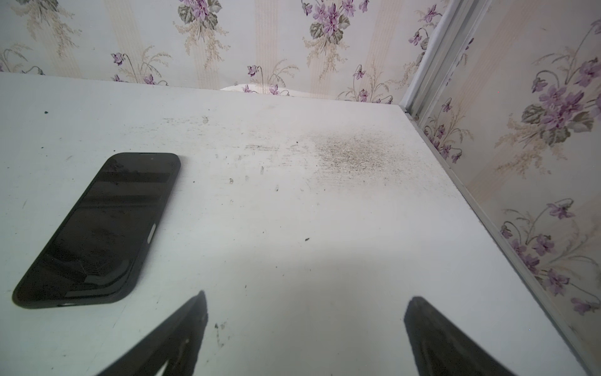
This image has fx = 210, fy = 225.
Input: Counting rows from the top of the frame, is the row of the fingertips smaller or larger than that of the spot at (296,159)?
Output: Larger
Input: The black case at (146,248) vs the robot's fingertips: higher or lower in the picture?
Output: Higher
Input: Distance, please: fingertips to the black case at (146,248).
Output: Roughly 6.3 in
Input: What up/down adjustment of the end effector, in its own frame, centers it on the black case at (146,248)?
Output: 1.5 in down
